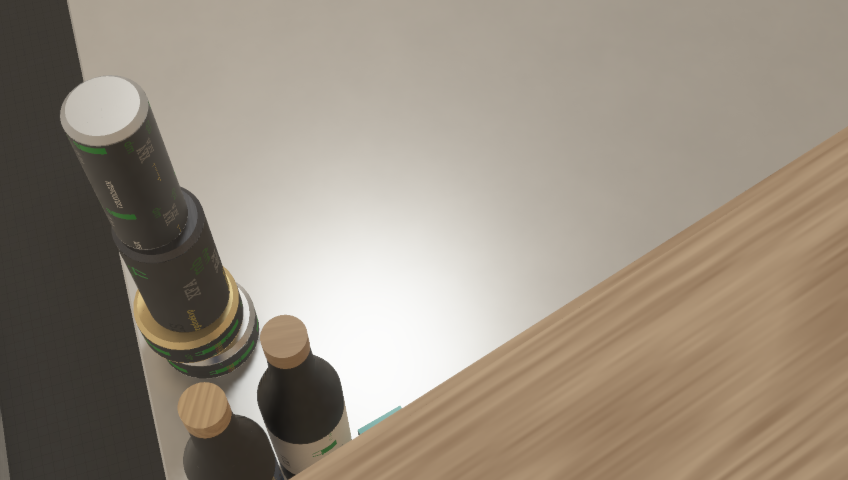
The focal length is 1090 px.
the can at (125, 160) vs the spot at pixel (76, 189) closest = the can at (125, 160)
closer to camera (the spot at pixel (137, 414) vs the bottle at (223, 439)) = the bottle at (223, 439)
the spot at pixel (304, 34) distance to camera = 1111 mm
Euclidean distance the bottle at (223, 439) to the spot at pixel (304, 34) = 542 mm
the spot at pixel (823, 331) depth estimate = 415 mm
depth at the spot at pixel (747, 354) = 411 mm
